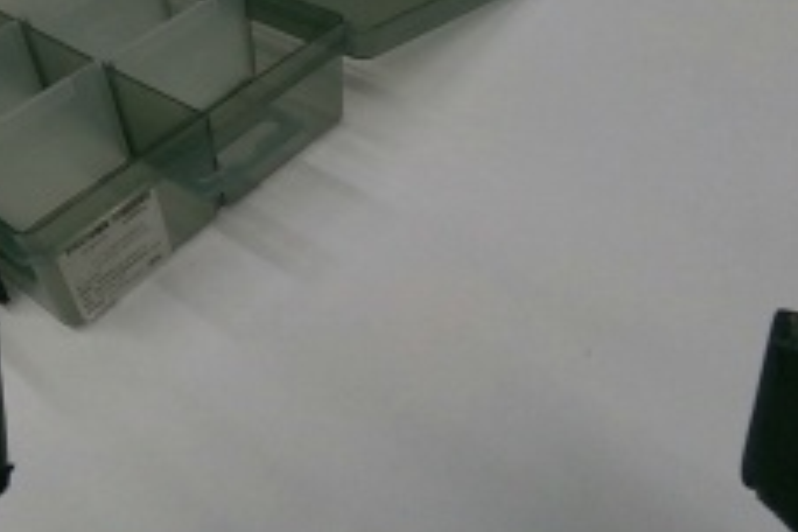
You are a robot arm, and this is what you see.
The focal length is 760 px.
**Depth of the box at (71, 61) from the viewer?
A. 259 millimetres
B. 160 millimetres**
A

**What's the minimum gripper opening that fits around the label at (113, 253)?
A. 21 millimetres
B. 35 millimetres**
B

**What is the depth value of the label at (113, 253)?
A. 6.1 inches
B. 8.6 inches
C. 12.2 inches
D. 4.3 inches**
B

